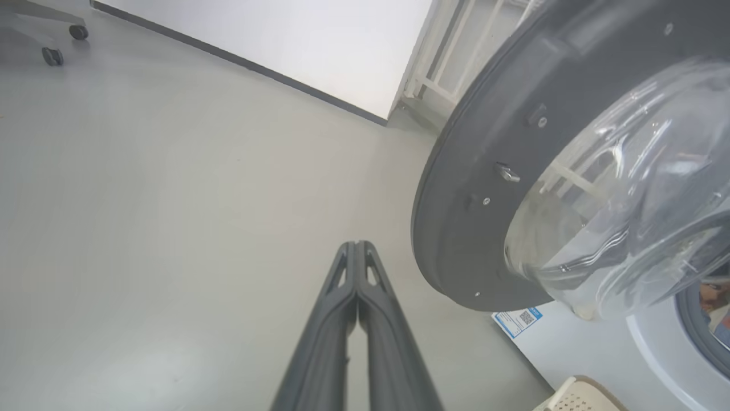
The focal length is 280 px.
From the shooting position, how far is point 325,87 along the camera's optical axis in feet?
4.574

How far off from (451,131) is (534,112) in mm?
54

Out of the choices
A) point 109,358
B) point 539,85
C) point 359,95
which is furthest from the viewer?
point 359,95

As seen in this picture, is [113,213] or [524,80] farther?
[113,213]

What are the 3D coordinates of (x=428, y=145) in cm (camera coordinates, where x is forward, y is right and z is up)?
(144.1, 32.7, 27.2)

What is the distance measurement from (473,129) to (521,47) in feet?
0.204

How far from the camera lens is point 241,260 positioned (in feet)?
1.898

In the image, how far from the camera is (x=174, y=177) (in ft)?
2.276

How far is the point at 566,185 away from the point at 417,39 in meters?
1.192

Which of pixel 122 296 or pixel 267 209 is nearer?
pixel 122 296

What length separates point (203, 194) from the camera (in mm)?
685

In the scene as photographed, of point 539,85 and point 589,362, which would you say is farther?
point 589,362

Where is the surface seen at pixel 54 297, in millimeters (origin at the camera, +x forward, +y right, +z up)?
(409, -481, -153)

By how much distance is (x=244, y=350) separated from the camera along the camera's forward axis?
17.77 inches

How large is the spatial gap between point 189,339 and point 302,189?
480 mm

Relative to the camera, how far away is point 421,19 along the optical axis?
1.158 meters

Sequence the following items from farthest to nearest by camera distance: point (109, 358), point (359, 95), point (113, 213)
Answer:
point (359, 95) > point (113, 213) > point (109, 358)

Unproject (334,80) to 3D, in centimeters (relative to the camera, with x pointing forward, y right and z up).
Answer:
(136.6, -14.8, 57.6)

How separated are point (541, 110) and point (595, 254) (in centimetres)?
14.4

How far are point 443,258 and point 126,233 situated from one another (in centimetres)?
60.8

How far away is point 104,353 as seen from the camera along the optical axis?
383mm

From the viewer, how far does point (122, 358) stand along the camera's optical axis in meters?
0.386

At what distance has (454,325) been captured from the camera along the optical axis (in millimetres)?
624
